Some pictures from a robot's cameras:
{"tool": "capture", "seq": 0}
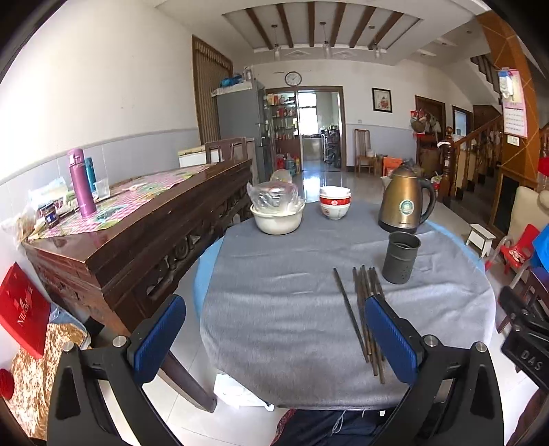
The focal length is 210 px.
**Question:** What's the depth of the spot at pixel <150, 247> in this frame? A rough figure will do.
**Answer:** It's about 0.41 m away.

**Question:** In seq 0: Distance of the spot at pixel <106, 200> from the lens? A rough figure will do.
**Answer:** Estimated at 0.64 m.

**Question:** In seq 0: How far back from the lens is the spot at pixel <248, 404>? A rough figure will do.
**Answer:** Close to 0.63 m.

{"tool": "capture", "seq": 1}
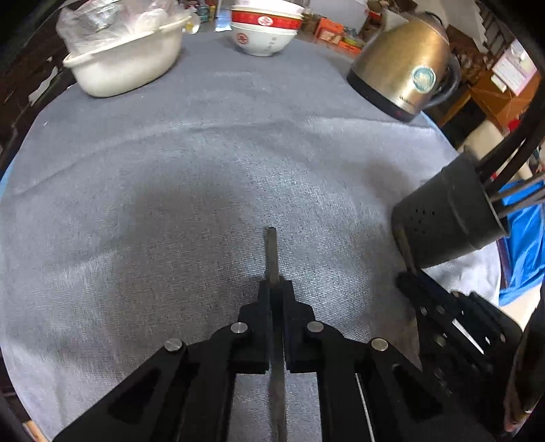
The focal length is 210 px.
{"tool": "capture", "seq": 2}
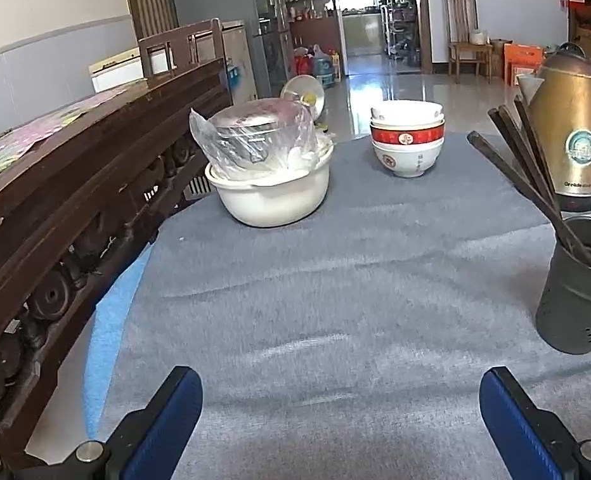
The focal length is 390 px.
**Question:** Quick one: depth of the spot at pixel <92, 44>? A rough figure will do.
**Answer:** Close to 1.76 m.

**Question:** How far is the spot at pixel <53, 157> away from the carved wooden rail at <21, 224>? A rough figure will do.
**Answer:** They're about 0.09 m apart.

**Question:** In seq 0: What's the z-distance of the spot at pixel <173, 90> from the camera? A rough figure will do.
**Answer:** The spot at pixel <173, 90> sits about 1.71 m away.

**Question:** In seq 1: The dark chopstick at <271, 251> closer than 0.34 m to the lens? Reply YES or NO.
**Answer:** YES

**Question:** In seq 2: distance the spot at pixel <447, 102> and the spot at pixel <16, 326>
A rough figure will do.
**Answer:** It's about 3.44 m.

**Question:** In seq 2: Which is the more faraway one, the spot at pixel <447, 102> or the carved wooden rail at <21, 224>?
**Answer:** My answer is the spot at pixel <447, 102>.

